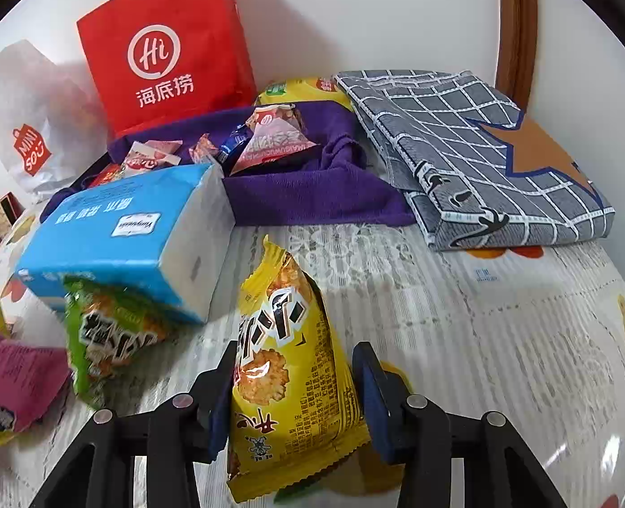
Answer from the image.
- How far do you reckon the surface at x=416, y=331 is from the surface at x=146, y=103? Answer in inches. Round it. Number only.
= 17
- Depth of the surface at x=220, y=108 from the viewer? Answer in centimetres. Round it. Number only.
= 33
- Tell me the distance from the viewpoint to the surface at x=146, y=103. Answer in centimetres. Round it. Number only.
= 31
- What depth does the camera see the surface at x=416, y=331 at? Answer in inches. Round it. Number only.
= 5
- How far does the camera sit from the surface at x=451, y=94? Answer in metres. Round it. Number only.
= 0.31
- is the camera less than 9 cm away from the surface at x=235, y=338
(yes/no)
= no
